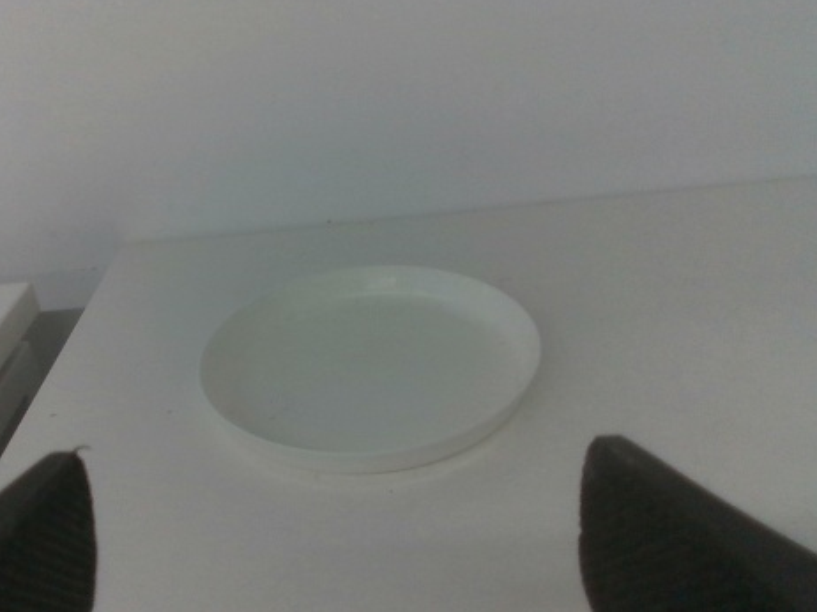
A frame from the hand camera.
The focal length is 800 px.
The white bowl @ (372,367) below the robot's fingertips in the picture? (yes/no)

no

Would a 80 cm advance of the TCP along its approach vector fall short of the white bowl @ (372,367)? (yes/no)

no

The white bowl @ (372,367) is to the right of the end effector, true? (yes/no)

yes

